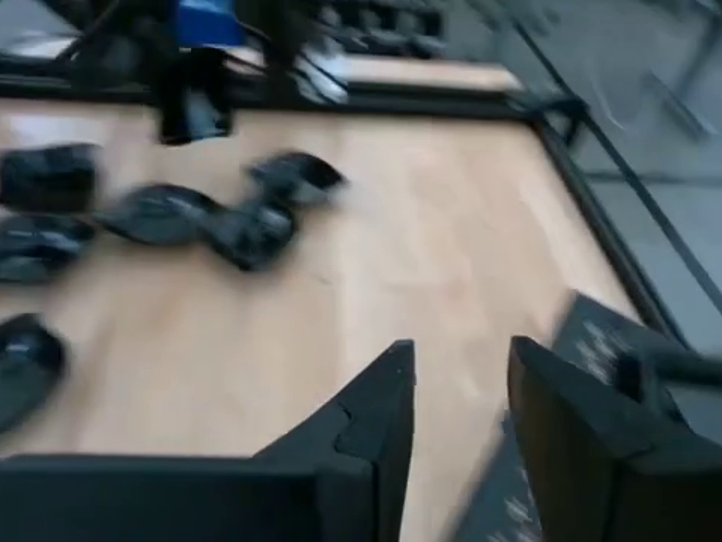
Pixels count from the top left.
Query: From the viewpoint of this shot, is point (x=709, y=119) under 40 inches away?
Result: No.
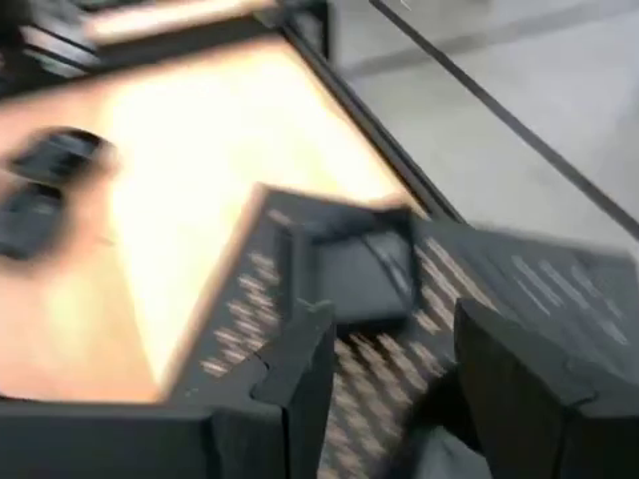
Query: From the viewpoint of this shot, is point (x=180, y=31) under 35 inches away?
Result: Yes.
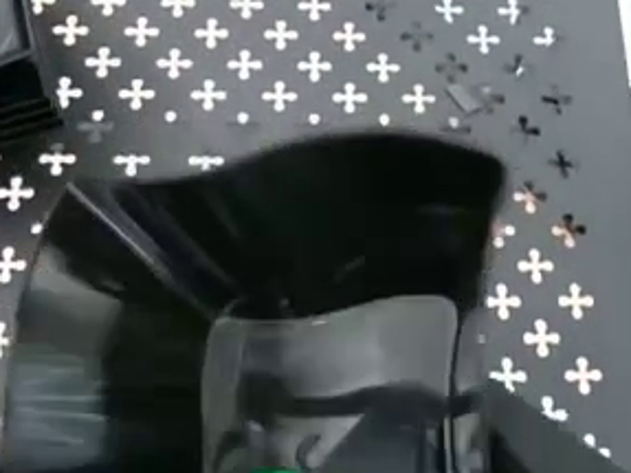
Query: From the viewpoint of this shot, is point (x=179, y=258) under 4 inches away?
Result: No.
